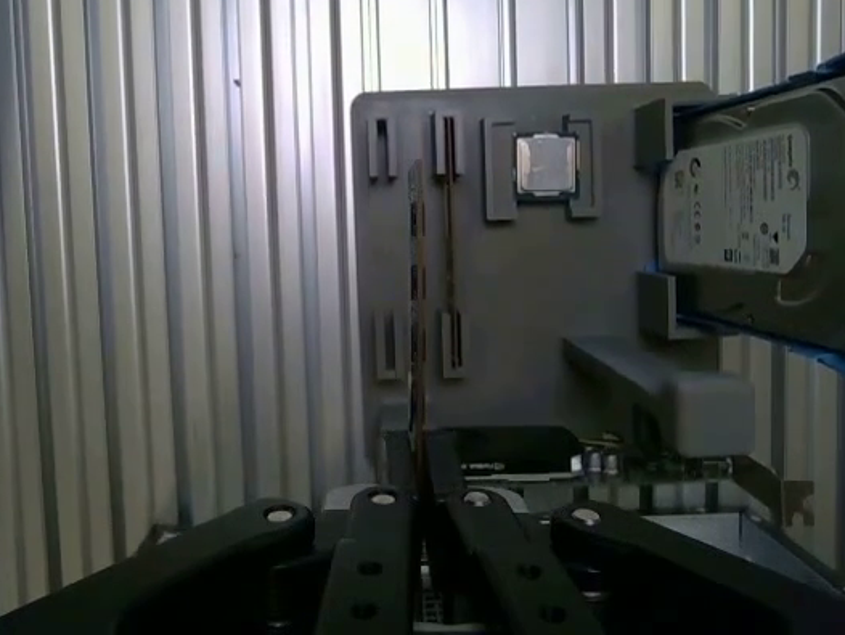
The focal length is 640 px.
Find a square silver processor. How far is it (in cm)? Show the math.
Pixel: (547, 156)
Endpoints: (546, 134), (546, 196)
Span in pixels = 196 - 134 = 62 px
Physical span ≈ 3.4 cm
Depth = focal length × physical span / span in pixels = 640 × 3.4 / 62 = 35.1 cm
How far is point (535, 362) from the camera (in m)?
0.361
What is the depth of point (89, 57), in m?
0.357
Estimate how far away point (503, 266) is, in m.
0.358
